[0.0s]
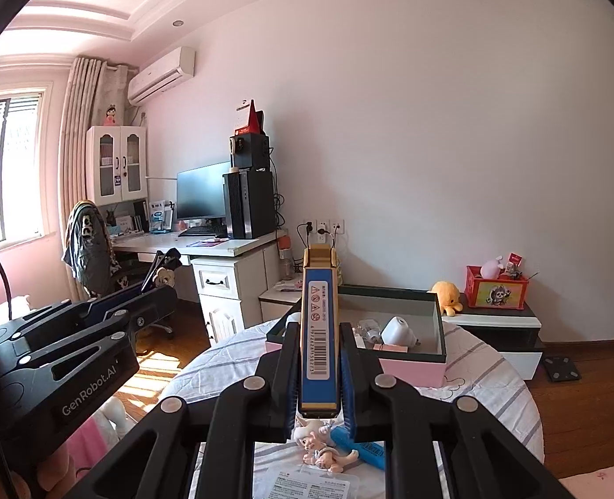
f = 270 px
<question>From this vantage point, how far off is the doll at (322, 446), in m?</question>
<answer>0.227 meters</answer>
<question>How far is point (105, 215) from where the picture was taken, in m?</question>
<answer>1.914 meters</answer>
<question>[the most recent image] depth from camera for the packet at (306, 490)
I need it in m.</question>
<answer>0.171 meters</answer>
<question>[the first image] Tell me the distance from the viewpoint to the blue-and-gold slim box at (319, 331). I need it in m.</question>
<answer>0.096 meters</answer>
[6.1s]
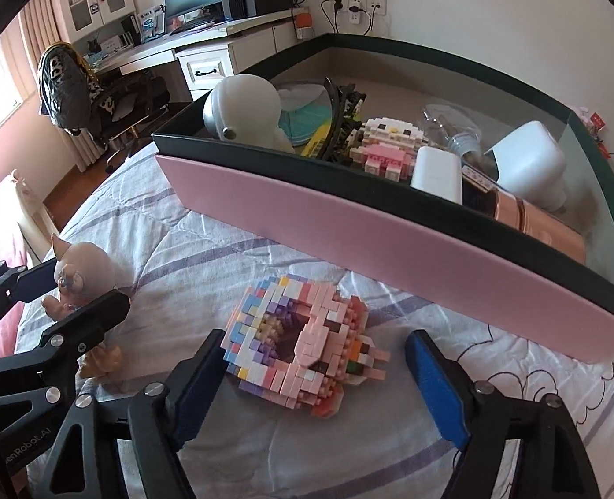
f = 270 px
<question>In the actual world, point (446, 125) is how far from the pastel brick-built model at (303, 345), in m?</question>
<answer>0.171 meters</answer>
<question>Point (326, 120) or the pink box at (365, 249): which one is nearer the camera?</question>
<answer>the pink box at (365, 249)</answer>
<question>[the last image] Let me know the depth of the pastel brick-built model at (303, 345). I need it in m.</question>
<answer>0.090 meters</answer>
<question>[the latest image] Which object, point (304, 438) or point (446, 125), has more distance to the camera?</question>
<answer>point (446, 125)</answer>
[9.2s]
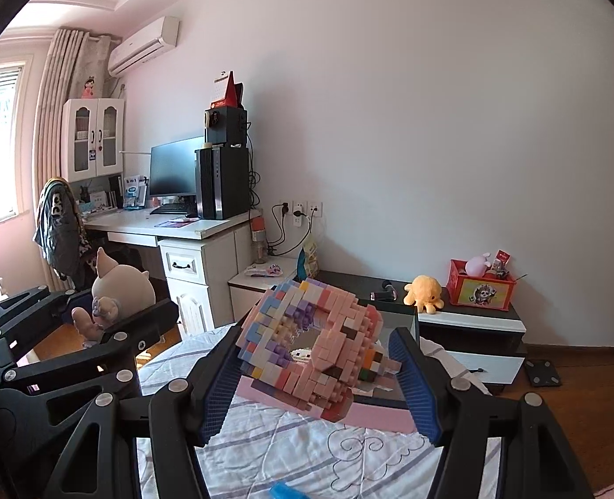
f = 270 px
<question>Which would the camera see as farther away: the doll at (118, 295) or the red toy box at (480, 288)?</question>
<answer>the red toy box</answer>
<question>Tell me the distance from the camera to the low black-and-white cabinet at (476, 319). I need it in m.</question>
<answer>1.021 meters</answer>
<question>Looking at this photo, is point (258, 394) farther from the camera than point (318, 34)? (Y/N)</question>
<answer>N</answer>
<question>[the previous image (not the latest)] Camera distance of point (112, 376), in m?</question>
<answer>0.104 meters</answer>
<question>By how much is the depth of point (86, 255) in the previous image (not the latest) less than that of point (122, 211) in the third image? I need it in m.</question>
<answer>1.811 meters</answer>
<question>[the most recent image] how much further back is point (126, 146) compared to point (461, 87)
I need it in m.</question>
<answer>0.852 meters</answer>
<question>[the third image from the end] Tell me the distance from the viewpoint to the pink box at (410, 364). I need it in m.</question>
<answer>0.337 meters</answer>
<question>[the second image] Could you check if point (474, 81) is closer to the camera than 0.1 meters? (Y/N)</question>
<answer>N</answer>
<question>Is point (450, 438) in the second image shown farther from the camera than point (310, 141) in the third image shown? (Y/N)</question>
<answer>N</answer>
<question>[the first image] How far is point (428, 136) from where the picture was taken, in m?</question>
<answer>1.285 meters</answer>
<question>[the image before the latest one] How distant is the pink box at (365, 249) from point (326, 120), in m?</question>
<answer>0.101 meters</answer>
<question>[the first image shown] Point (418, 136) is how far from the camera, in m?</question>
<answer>1.308 meters</answer>
